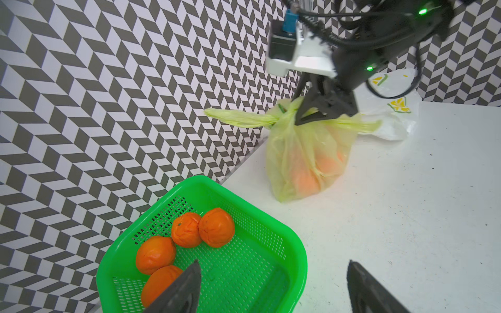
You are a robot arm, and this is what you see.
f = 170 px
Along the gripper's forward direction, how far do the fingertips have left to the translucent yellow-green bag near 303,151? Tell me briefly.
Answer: About 26.0 cm along the axis.
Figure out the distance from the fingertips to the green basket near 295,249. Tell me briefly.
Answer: Approximately 18.7 cm.
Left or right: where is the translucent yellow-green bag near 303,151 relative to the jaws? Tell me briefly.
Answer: Going by the photo, right.
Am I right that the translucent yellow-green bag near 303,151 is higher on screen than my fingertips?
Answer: Yes.
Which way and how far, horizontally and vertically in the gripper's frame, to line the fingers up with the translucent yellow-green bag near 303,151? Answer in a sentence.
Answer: Move 8.1 cm to the right and 4.6 cm down.
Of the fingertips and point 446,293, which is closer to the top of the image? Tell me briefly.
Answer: The fingertips are nearer the top of the image than point 446,293.
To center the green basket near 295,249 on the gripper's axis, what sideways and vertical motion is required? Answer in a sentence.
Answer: In the gripper's frame, pointing the fingers straight at the green basket near 295,249 calls for a shift of 4.9 cm to the right and 13.5 cm down.
